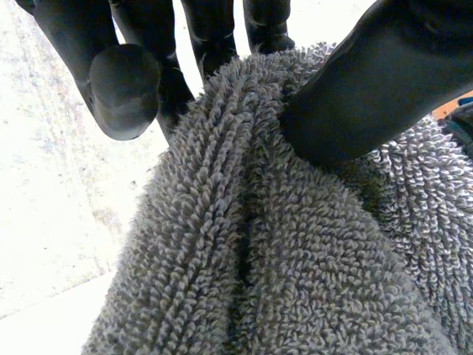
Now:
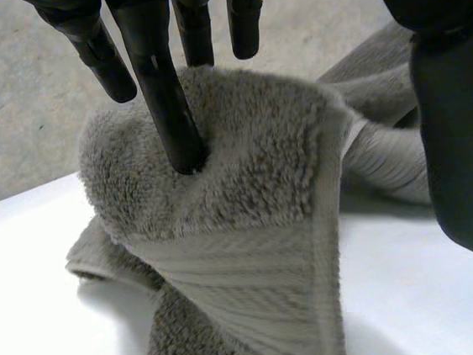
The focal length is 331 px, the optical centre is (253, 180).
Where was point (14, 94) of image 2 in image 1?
out of view
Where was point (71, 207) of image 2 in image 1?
out of view
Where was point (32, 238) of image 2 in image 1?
out of view
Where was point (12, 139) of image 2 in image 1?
out of view
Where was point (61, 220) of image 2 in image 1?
out of view
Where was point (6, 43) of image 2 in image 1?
out of view
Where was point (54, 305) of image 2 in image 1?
out of view
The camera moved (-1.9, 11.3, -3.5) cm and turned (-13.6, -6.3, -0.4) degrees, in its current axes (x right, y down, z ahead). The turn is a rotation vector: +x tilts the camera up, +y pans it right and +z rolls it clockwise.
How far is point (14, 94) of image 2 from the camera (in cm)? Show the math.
Same point in image 1: out of view, so can't triangulate
Depth ≈ 57.4 cm
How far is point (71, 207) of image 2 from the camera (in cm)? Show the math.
Same point in image 1: out of view, so can't triangulate
Depth ≈ 43.8 cm
